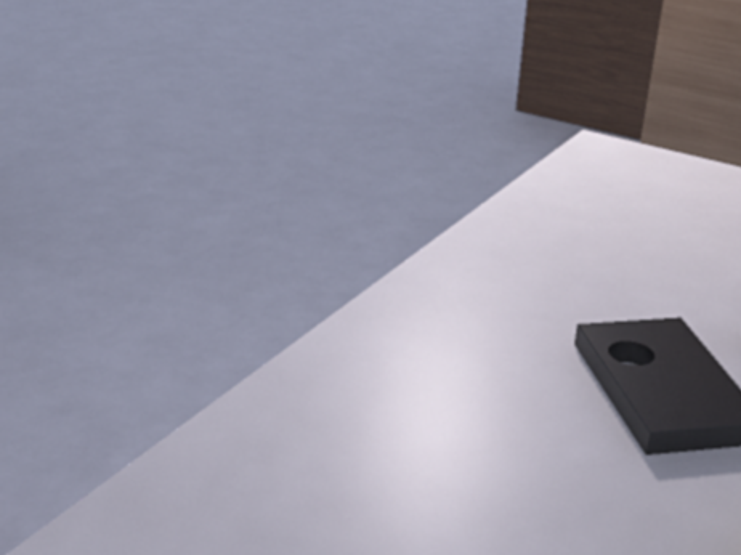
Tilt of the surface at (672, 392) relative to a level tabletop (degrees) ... 0
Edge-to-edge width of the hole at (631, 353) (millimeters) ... 23
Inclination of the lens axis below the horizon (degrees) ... 28
